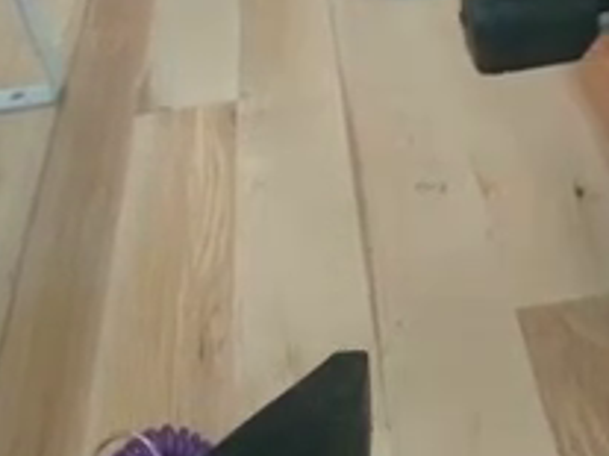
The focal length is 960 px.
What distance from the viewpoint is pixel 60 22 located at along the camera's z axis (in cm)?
49.3

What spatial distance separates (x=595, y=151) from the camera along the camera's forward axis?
339mm

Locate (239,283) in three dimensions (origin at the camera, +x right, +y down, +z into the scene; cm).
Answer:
(-2.0, 1.8, 32.1)

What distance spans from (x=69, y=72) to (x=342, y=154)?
15.5 cm

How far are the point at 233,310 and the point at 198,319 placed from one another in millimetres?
12

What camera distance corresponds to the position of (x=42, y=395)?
0.30 meters

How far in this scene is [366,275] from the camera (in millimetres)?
313

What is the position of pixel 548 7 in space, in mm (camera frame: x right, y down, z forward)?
(64, -58, 244)

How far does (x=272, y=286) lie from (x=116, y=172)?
101mm

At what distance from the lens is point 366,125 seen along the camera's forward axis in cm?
37.7

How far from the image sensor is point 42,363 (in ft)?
1.02

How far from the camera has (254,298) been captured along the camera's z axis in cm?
31.5

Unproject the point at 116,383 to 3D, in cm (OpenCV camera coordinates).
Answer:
(-5.6, 4.7, 29.8)

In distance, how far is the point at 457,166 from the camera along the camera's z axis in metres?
0.35

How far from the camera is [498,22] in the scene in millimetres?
245
